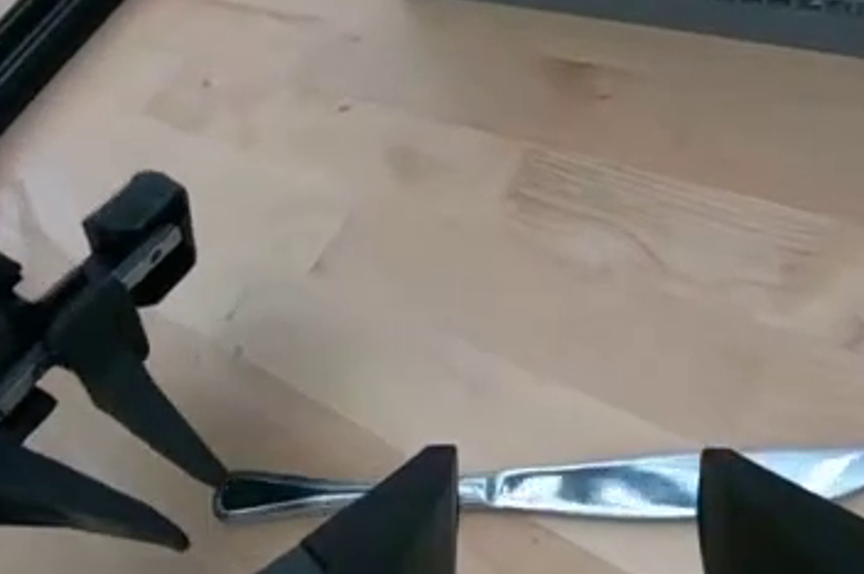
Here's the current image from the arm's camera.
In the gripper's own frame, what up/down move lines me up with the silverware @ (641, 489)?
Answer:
8.0 cm down
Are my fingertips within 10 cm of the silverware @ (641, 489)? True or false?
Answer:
false
